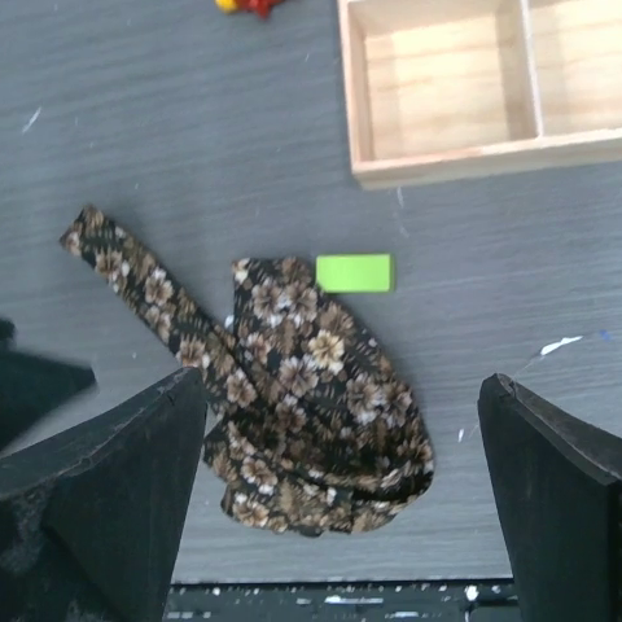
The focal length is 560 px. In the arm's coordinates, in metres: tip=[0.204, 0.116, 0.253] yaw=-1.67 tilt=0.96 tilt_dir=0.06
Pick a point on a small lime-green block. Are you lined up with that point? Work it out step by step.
Small lime-green block: pixel (349, 272)
Going straight down, the gripper lands at: (423, 366)
Error right in the picture: about -0.046 m
Error up in the picture: about 0.063 m
Picture right, in the arm's axes = (cos(yaw), sin(yaw)) = (cos(-1.67), sin(-1.67)) = (-0.099, -0.995)
Picture up, in the arm's axes = (-sin(yaw), cos(yaw)) = (0.995, -0.099)
Move = error right * picture right + error up * picture up = -0.046 * (-0.099, -0.995) + 0.063 * (0.995, -0.099) = (0.067, 0.040) m
New position = tip + move = (0.204, 0.116) + (0.067, 0.040) = (0.271, 0.156) m
Distance to move = sqrt(0.067^2 + 0.040^2) = 0.078 m
Lined up (within 0.02 m)? 0.078 >= 0.02, so no
